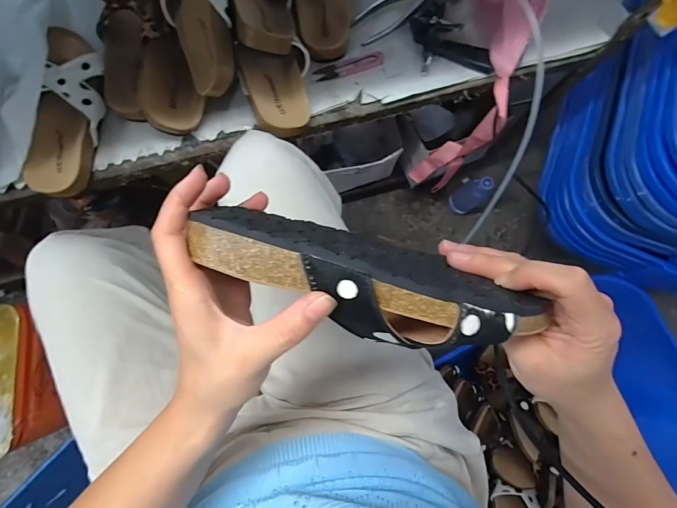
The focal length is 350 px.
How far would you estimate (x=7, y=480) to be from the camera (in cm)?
88.0

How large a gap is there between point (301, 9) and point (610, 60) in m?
0.650

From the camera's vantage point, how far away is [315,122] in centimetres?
49.6

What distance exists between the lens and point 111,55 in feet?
1.523

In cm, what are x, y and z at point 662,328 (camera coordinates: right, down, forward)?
(71.3, 16.3, 77.7)

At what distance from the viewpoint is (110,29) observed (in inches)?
18.52

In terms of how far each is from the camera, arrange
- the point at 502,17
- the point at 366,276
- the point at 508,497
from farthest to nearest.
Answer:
the point at 508,497 → the point at 502,17 → the point at 366,276

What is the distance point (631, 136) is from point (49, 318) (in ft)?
2.940

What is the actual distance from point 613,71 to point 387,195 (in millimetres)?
546

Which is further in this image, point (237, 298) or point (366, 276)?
point (237, 298)

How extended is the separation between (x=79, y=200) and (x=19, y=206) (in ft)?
0.429

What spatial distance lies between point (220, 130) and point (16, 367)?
0.514m

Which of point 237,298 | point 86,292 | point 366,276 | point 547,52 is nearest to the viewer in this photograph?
point 366,276

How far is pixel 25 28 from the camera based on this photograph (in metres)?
0.470

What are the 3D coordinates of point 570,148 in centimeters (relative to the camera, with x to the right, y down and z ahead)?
(50.2, -22.7, 76.2)

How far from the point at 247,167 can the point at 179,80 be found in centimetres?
17.8

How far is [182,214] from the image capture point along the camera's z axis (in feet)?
0.685

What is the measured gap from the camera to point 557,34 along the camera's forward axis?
0.541m

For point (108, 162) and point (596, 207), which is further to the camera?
point (596, 207)

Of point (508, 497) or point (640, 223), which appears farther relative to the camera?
point (508, 497)

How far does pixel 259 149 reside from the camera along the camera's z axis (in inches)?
15.56

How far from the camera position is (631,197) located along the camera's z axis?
1.938 feet

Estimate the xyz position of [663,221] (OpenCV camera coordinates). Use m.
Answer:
(0.534, -0.053, 0.578)
